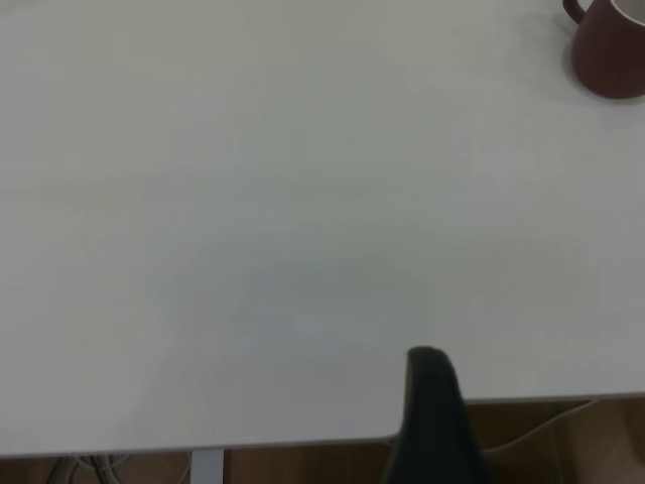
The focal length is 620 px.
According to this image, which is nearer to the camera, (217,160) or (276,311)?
(276,311)

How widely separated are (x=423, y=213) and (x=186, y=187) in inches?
8.03

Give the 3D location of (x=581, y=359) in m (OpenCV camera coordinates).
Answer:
(0.191, 0.084, 0.472)

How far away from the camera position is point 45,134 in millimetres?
553

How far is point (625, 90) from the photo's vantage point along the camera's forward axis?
0.558m

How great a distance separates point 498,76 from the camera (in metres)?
0.584

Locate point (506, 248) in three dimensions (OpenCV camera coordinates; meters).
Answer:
(0.146, -0.001, 0.510)

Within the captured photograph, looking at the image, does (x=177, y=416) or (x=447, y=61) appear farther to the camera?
(x=447, y=61)

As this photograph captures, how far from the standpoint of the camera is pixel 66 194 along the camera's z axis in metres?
0.529

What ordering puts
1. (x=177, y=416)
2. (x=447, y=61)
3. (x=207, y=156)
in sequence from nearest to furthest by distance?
(x=177, y=416), (x=207, y=156), (x=447, y=61)

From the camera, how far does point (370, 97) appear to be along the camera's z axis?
0.572 metres

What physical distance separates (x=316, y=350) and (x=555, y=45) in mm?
378

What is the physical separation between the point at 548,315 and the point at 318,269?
18.4 cm

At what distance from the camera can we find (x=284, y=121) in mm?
561

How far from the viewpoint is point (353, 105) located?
56.9 centimetres

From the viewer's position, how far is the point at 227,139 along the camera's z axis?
1.810 feet

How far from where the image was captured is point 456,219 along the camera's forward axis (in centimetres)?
52.1

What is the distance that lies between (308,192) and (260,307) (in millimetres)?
111

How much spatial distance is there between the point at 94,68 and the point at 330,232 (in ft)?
0.912

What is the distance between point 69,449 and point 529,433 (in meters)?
0.881

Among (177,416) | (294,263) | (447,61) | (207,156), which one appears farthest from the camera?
(447,61)

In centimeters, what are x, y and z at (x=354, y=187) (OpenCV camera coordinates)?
(2.2, -5.4, 53.3)

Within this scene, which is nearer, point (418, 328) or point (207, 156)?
point (418, 328)
